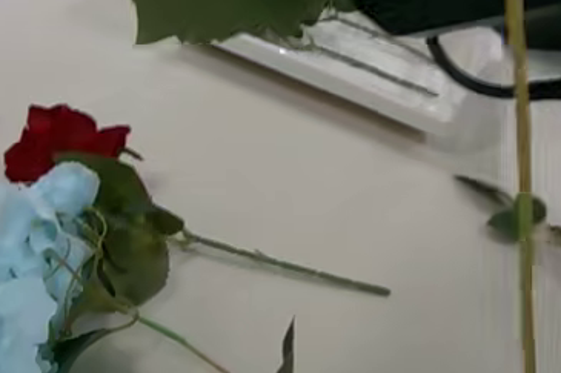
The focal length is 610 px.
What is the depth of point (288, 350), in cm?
30.9
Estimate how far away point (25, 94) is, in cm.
54.8
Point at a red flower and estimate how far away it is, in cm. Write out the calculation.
Pixel: (65, 135)
Endpoints: (14, 143), (126, 143)
Span in the image = 126 - 14 = 112 px
True span ≈ 8.1 cm
Distance from the camera = focal length * true span / span in the image = 610 * 8.1 / 112 = 44.1 cm
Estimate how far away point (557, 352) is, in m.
0.514
